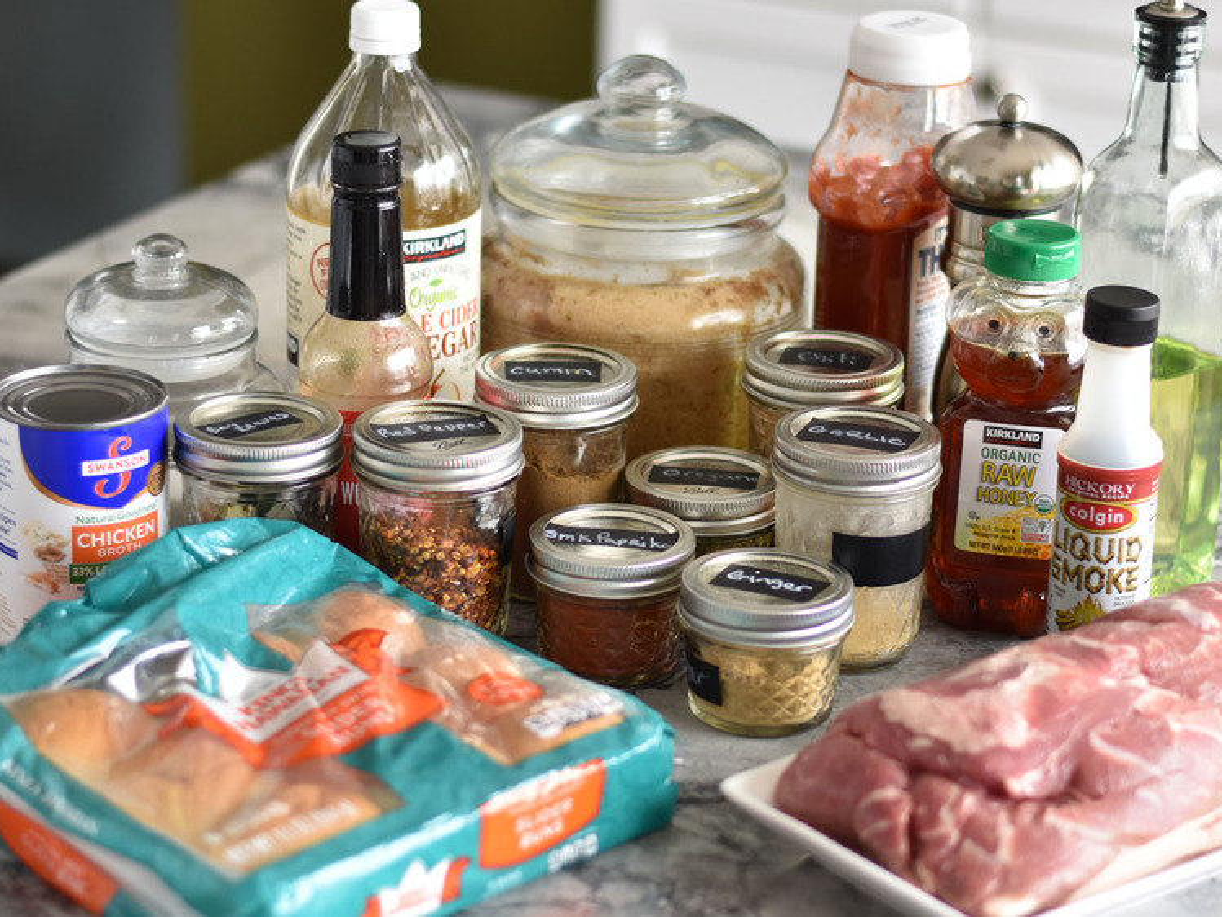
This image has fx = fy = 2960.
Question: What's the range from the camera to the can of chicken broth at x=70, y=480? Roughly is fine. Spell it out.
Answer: four feet

